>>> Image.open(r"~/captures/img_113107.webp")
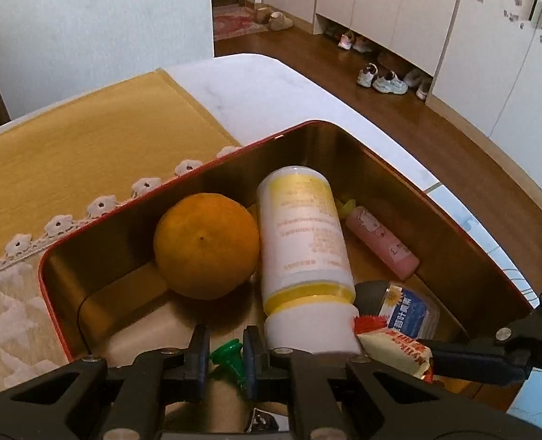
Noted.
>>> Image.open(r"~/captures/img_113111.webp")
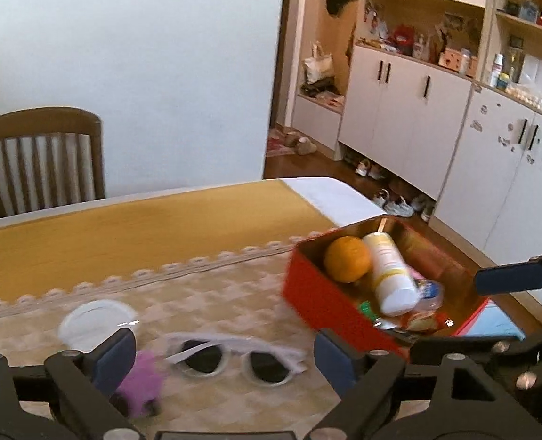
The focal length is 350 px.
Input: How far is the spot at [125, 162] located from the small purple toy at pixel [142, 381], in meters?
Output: 1.058 m.
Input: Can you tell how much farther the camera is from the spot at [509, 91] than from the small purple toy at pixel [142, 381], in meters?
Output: 1.327 m.
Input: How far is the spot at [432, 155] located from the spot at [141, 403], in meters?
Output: 2.186 m.
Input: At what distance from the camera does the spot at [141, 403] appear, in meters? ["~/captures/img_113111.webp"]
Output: 0.219 m.
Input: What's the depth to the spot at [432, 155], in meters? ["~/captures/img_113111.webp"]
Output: 2.020 m.
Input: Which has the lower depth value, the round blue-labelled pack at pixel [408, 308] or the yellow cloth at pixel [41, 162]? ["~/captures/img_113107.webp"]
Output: The round blue-labelled pack.
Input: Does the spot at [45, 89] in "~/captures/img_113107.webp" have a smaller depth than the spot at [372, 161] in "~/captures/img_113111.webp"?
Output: Yes.
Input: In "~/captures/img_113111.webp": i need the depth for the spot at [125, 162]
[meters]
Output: 1.147 m.
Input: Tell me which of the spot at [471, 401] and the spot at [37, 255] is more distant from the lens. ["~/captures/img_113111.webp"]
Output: The spot at [37, 255].
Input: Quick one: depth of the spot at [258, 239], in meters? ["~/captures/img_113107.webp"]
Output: 0.172 m.
